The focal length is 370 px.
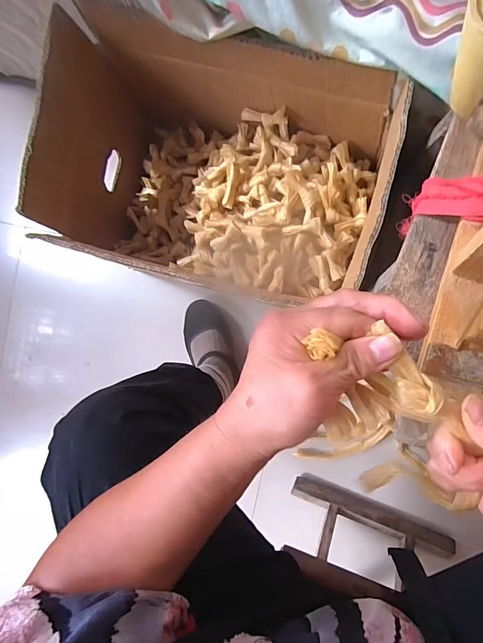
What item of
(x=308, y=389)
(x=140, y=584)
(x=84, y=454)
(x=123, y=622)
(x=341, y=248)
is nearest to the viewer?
(x=308, y=389)

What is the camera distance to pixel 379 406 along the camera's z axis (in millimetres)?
228

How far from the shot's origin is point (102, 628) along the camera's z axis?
0.207 metres

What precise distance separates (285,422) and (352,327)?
0.065 meters

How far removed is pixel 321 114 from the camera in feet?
1.972

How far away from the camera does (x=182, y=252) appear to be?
705 millimetres

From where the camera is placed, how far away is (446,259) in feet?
1.142

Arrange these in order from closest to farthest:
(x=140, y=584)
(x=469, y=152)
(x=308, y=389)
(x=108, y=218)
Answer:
(x=308, y=389)
(x=140, y=584)
(x=469, y=152)
(x=108, y=218)

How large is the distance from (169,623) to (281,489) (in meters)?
0.487

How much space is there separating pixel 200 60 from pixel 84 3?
0.153 meters

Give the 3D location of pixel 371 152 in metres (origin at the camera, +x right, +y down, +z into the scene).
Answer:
(0.214, -0.260, 0.625)

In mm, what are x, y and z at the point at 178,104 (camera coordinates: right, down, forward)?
(-96, -356, 728)

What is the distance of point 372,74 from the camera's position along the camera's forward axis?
1.610 ft

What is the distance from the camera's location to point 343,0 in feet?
1.379

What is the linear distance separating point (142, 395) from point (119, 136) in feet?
1.749

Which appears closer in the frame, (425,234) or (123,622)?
(123,622)

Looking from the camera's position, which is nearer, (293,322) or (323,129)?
(293,322)

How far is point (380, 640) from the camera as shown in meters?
0.274

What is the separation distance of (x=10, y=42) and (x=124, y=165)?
245 mm

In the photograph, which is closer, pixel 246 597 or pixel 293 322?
pixel 293 322

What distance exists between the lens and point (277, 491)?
686 mm

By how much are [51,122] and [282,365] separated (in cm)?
55.6

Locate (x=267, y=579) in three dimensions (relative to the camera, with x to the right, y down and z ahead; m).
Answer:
(0.028, 0.269, 0.347)
